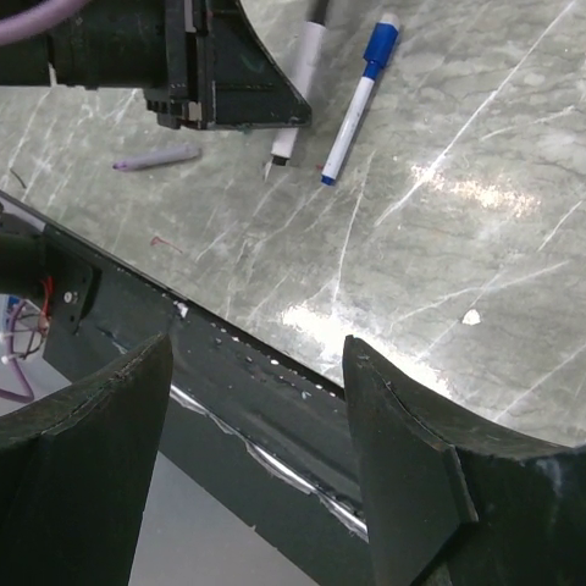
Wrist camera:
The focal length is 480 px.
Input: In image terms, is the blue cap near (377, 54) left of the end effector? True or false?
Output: false
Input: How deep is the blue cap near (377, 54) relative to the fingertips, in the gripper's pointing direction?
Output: approximately 22.3 centimetres
